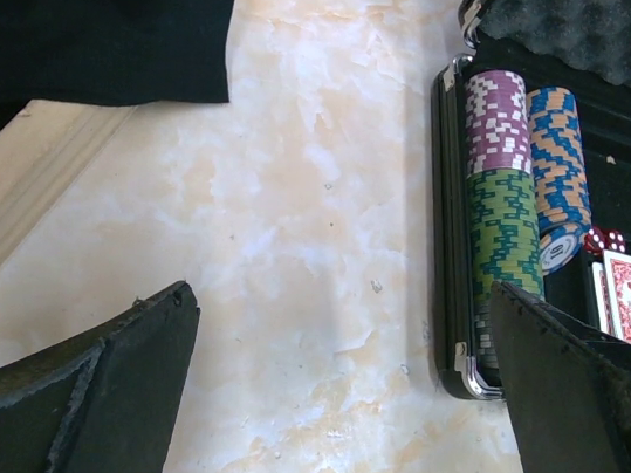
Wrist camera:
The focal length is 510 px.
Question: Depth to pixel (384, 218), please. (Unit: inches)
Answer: 11.6 in

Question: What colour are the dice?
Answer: Red with white dots

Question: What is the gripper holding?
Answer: Nothing

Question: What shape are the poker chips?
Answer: They are round, flat discs.

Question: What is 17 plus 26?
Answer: 43

